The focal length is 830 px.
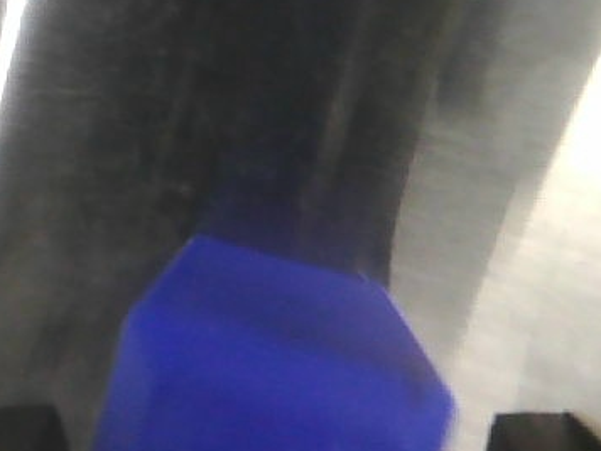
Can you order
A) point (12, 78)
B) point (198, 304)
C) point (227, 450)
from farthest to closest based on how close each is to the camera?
1. point (12, 78)
2. point (198, 304)
3. point (227, 450)

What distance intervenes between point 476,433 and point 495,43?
0.083m

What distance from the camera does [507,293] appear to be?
0.180m

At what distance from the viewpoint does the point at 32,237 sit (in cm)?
17.3

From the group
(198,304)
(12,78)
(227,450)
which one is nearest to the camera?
(227,450)

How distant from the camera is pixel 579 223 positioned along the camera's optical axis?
7.11 inches

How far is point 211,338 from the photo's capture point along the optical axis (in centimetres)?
10.9

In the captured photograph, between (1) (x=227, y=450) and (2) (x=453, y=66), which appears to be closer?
(1) (x=227, y=450)

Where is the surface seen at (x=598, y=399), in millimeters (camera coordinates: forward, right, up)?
(184, 64, -38)

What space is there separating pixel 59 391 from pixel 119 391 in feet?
0.227

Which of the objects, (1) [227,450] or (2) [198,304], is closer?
(1) [227,450]

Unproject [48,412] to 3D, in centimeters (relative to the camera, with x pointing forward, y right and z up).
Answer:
(10.3, -3.2, -2.4)

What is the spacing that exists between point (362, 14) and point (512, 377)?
0.084 metres

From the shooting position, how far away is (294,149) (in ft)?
0.575

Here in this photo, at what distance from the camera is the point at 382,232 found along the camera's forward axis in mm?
178

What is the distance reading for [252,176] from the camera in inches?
6.89

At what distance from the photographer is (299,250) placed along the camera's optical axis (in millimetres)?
177

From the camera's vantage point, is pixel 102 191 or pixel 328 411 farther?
pixel 102 191

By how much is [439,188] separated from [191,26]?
2.43 inches

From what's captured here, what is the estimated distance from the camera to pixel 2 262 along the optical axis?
17.3cm

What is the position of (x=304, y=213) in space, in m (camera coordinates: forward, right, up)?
(0.176, 0.001, 0.002)

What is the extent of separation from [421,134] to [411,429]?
84 millimetres
